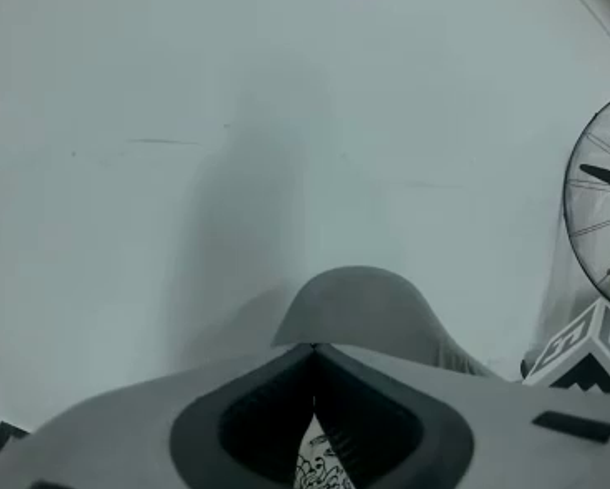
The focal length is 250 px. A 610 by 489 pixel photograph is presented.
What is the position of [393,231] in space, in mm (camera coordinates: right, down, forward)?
(203, -29, 552)

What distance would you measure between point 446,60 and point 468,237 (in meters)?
0.470

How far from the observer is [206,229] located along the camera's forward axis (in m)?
0.473

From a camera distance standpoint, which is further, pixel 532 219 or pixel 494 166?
pixel 532 219

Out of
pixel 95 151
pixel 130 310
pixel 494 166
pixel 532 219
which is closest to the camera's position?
pixel 95 151

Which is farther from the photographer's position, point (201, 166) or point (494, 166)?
point (494, 166)

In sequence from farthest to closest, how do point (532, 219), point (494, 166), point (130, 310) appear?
1. point (532, 219)
2. point (494, 166)
3. point (130, 310)

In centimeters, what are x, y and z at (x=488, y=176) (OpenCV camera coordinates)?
(50.3, -17.9, 57.7)

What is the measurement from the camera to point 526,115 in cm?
56.3

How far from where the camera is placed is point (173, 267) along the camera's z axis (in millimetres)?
475

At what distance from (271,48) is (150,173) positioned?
1.136ft

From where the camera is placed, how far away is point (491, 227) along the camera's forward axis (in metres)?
0.616

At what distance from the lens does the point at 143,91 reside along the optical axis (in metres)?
0.387

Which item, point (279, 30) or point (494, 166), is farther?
point (494, 166)

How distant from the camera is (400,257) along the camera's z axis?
571 millimetres

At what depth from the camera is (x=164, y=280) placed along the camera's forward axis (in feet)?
1.562

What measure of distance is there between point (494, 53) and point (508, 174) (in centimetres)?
36.6

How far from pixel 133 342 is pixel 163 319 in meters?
0.103

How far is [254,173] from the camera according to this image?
18.40 inches

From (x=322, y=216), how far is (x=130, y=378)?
1.965 feet

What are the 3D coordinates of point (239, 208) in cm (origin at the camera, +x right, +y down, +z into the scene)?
(-12.8, -7.1, 47.7)

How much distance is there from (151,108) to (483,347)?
3.733 feet

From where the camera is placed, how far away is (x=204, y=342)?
52.4cm
